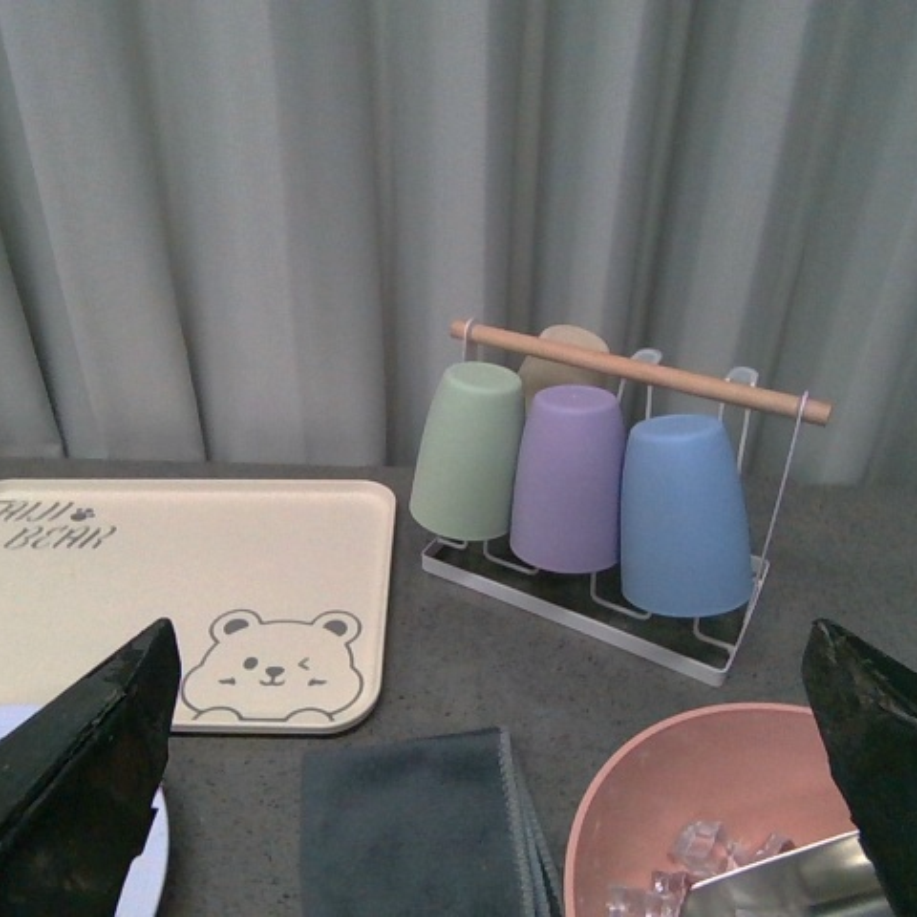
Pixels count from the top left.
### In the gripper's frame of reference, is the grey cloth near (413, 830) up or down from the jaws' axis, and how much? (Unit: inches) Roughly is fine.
In the gripper's own frame, the vertical correction needed to align with the grey cloth near (413, 830) is 11 inches down.

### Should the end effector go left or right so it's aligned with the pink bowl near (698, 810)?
For alignment with the pink bowl near (698, 810), the direction of travel is right.

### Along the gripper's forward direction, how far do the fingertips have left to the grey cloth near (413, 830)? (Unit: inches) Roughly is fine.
The remaining forward travel before the fingers are even with the grey cloth near (413, 830) is 6 inches.

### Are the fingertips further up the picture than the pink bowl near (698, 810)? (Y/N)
Y.

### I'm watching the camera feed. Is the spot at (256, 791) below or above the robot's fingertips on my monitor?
The spot at (256, 791) appears below the robot's fingertips in the picture.

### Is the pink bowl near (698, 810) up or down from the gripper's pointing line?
In the gripper's own frame, the vertical direction toward the pink bowl near (698, 810) is down.

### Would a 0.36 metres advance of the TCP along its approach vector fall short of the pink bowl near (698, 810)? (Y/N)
N

